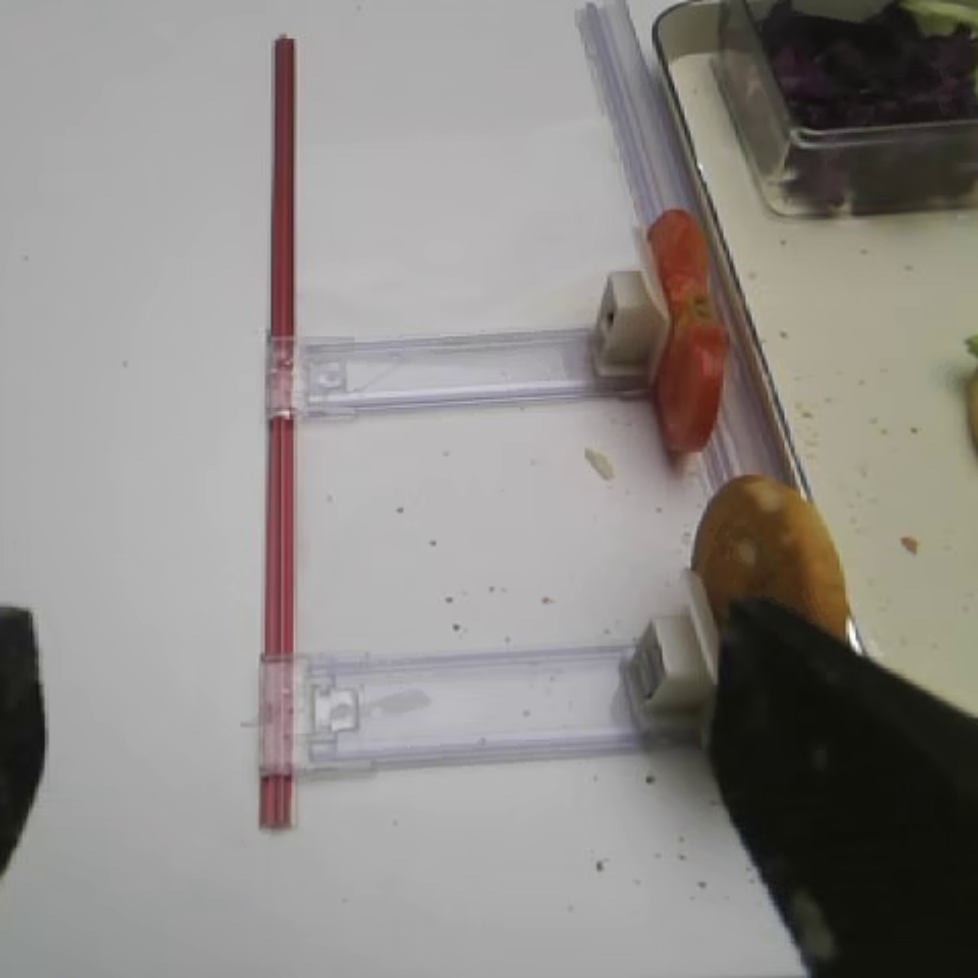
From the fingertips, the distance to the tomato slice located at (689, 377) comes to 0.257m.
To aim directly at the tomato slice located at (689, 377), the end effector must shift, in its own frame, down.
